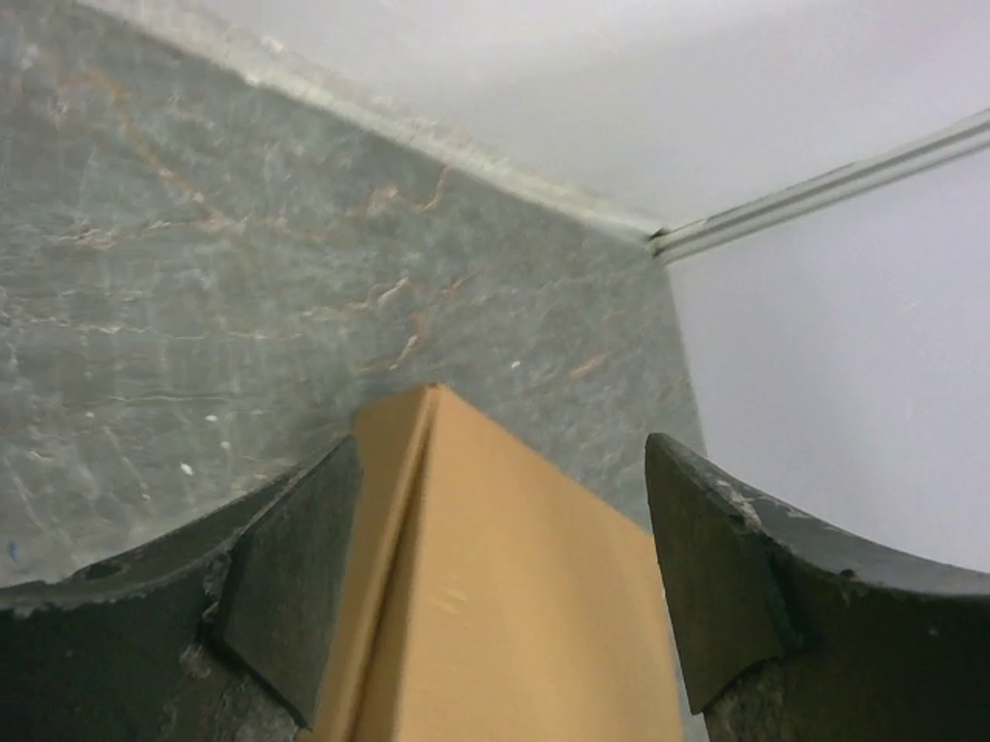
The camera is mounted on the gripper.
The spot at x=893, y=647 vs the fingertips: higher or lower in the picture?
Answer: Lower.
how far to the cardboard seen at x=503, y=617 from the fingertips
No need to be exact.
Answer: 18 cm.
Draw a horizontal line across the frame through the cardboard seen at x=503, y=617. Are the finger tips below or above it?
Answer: Above.
